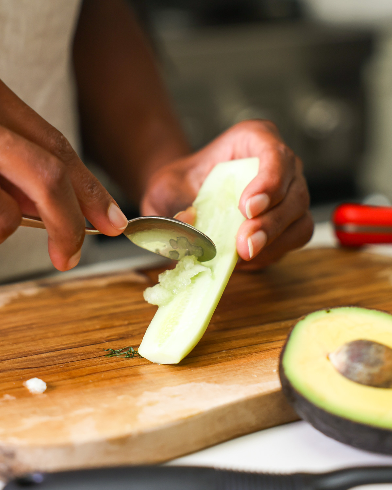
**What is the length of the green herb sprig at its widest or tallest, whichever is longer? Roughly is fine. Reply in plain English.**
2 centimetres end to end.

